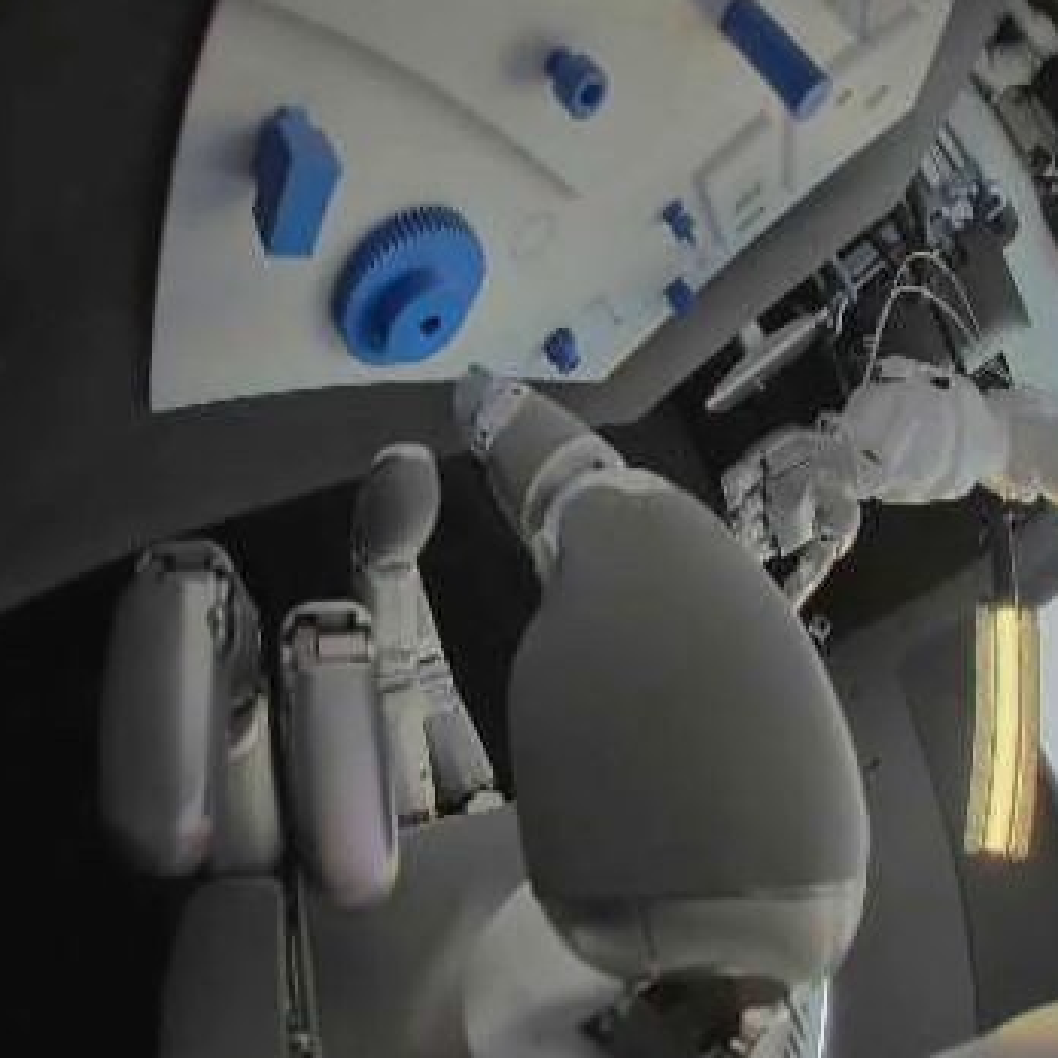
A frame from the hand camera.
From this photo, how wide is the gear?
Close to 0.055 m.
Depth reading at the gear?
0.124 m.
